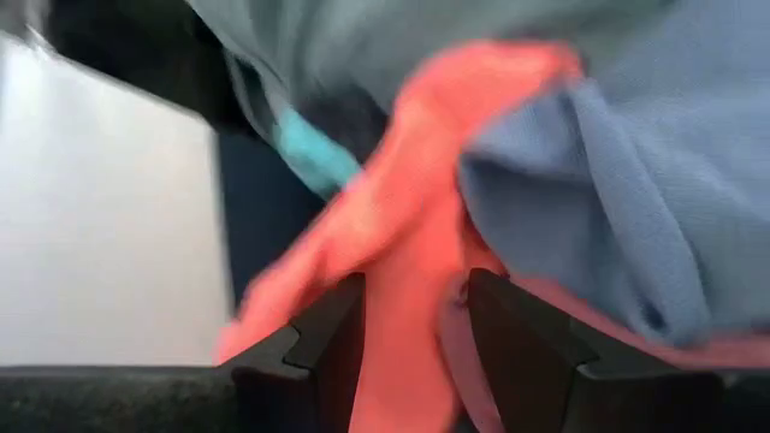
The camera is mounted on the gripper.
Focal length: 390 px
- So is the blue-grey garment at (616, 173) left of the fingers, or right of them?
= right
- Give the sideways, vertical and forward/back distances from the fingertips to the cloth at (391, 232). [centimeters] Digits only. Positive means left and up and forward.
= 0.9, 2.0, -0.7
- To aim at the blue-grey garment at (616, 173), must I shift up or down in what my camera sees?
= up
